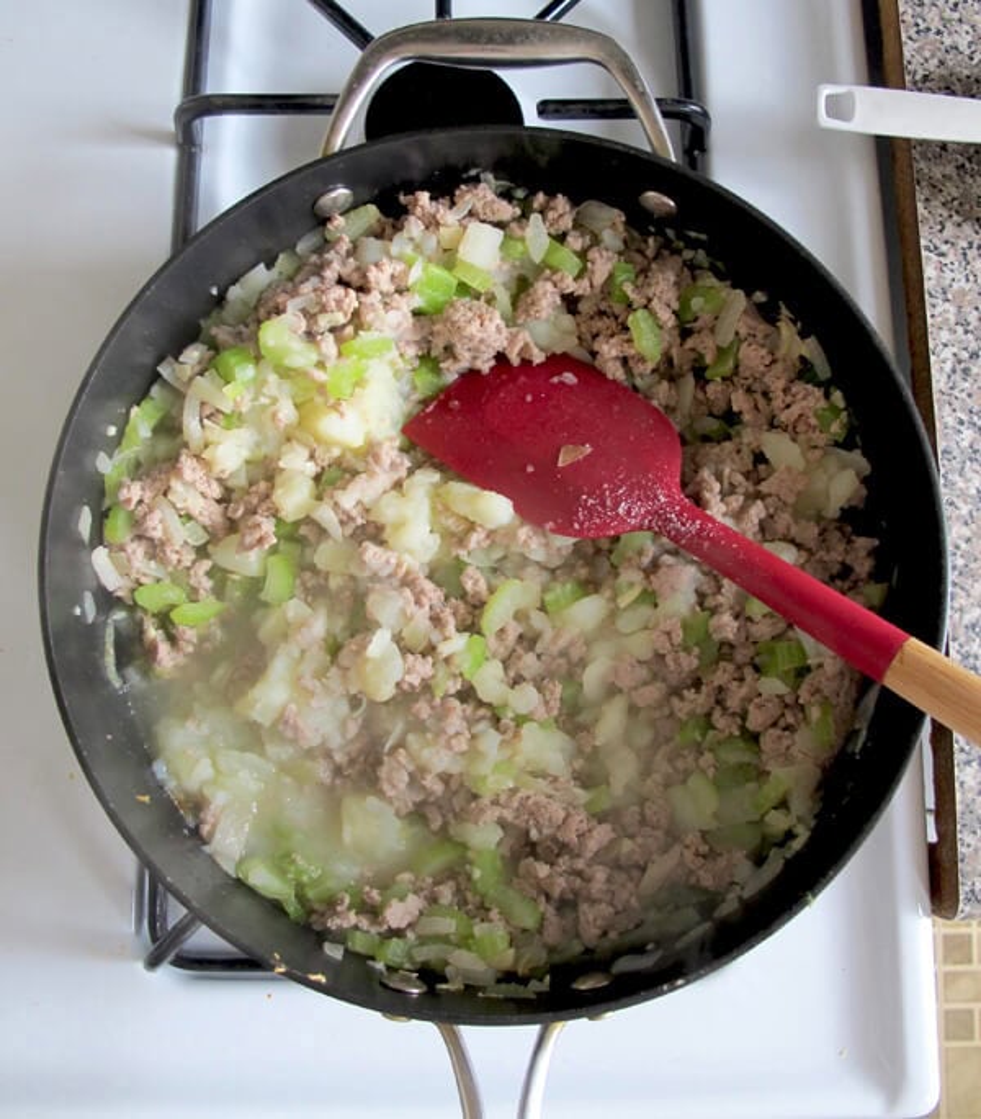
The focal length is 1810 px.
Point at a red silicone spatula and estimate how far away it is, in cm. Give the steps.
Pixel: (635, 488)
Opposite edges: (453, 385), (978, 704)
Size in pixels = √((978 - 453)² + (704 - 385)²) = 614 px
Physical size ≈ 21.2 cm
Depth = focal length × physical size / size in pixels = 1810 × 21.2 / 614 = 62.5 cm
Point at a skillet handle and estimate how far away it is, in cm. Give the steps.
Pixel: (496, 53)
Opposite edges: (358, 62), (640, 72)
Size in pixels = √((640 - 358)² + (72 - 62)²) = 282 px
Physical size ≈ 9.1 cm
Depth = focal length × physical size / size in pixels = 1810 × 9.1 / 282 = 58.4 cm
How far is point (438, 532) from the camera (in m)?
0.633
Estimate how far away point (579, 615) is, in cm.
63.3
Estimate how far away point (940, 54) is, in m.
0.651
